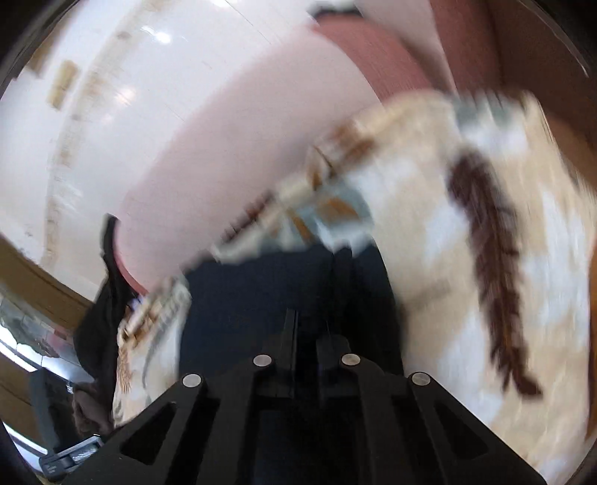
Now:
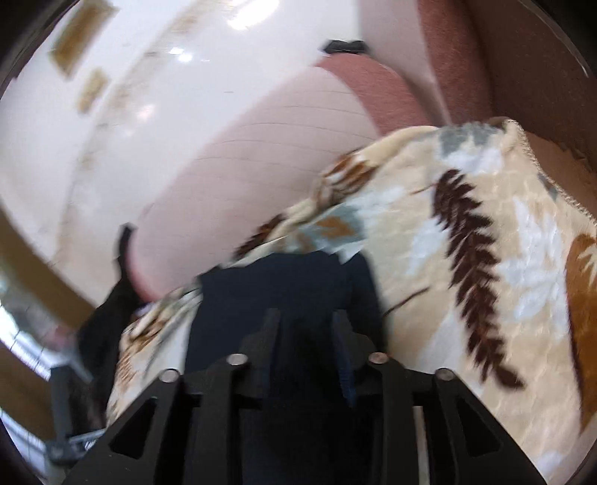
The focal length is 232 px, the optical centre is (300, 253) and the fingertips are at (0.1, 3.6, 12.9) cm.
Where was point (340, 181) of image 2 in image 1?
[339, 155]
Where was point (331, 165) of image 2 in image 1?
[326, 136]
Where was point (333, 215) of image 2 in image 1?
[332, 194]
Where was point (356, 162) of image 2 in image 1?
[357, 135]
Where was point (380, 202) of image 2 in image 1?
[386, 180]
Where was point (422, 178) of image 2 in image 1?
[435, 155]
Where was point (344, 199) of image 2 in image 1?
[345, 175]
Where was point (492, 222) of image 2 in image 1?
[517, 212]
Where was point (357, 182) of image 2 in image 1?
[358, 157]
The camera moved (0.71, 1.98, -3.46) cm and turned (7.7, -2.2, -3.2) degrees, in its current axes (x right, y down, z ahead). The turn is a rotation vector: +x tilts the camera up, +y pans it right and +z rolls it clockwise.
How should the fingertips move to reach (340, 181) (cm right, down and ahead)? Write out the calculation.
Same point in image 1: (339, 155)
Lens distortion: small
With the camera's turn undone = (339, 155) rotated by (-7.7, 2.2, 3.2) degrees = (351, 192)
Disparity in x = 351 - 340 = 11 px
Pixels from centre = 351 - 300 = 51 px
Depth = (focal length * move right - pixels from centre * move ahead) / disparity = (232 * 0.71 - 51 * (-3.46)) / 11 = (164.72 - (-176.46)) / 11 = 341.18 / 11 = 31.0 cm
Right of the camera ~ 5.5 cm
Down from the camera ~ -10.2 cm
Offset = (right, down, depth) - fingertips = (5.5, -10.2, 31.0) - (0.1, 3.6, 12.9) = (5.4, -13.8, 18.1) cm
Between the fingers? no
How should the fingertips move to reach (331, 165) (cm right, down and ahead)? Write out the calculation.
Same point in image 1: (326, 136)
Lens distortion: too large to triangulate
Estimated depth ~ 32.9 cm
Right of the camera ~ 4.6 cm
Down from the camera ~ -13.3 cm
Offset = (right, down, depth) - fingertips = (4.6, -13.3, 32.9) - (0.1, 3.6, 12.9) = (4.5, -16.9, 20.0) cm
Between the fingers? no
